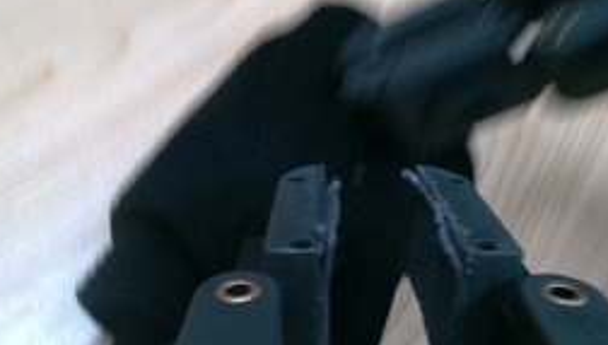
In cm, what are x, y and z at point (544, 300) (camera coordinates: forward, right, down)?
(6.5, 3.1, 1.6)

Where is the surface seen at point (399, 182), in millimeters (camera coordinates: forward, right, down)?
(109, 20, 2)

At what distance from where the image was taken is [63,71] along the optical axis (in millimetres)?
193

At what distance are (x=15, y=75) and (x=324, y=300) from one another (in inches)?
6.28

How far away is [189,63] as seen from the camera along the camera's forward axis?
0.21m

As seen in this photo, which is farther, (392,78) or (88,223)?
(88,223)

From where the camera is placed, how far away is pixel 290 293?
0.247ft

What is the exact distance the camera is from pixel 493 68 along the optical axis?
9.3 cm

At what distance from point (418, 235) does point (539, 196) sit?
0.13 m

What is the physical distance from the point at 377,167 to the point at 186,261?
4.3cm

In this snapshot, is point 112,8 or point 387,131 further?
point 112,8

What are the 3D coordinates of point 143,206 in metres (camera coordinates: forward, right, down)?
(0.101, -0.031, 0.007)

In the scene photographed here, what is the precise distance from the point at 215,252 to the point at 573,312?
0.06m

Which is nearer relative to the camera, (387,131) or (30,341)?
(387,131)

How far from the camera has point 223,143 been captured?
114 mm

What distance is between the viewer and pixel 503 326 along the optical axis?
73mm

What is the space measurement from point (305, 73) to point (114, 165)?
0.264 feet

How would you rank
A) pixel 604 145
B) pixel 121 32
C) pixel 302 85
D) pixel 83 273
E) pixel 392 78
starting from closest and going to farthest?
1. pixel 392 78
2. pixel 302 85
3. pixel 83 273
4. pixel 121 32
5. pixel 604 145

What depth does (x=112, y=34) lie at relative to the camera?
0.21 m

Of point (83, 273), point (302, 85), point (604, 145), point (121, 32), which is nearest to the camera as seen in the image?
point (302, 85)

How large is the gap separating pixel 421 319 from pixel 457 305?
3.51 inches

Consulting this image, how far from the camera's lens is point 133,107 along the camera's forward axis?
0.619ft

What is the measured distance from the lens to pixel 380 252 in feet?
0.33
